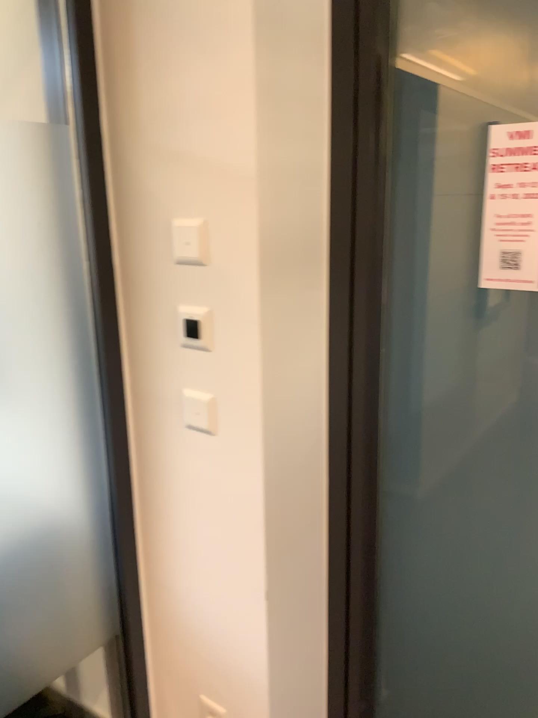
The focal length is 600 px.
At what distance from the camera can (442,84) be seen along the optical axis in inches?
108

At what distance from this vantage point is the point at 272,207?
3.81 feet

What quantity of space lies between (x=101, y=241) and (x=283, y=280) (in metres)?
0.43

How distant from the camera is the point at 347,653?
4.91 ft

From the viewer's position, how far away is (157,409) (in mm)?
1408

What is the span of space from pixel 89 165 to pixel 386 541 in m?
2.27

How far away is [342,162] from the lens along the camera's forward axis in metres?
1.24

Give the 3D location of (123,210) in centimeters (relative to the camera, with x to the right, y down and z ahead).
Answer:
(-32, -31, 134)

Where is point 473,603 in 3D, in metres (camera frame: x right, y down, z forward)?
(0.83, 1.02, 2.42)

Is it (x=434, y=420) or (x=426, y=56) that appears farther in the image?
(x=434, y=420)

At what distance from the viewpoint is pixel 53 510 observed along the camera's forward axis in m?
1.33

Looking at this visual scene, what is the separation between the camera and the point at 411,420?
10.5ft

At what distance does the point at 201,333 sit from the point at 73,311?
334 millimetres

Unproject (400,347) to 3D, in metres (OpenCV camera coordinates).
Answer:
(0.65, -0.02, 2.93)

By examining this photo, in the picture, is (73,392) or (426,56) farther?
(426,56)

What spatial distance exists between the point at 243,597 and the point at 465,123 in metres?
2.58

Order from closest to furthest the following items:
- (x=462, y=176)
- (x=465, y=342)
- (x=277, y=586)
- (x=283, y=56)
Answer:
(x=283, y=56) → (x=277, y=586) → (x=462, y=176) → (x=465, y=342)

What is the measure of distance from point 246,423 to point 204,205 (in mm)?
441

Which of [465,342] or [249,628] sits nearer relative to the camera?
[249,628]

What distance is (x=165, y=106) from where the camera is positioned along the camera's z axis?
119cm

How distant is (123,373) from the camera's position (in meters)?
1.43

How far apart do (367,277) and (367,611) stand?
829 millimetres

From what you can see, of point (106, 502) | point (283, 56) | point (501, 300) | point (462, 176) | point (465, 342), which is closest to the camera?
point (283, 56)
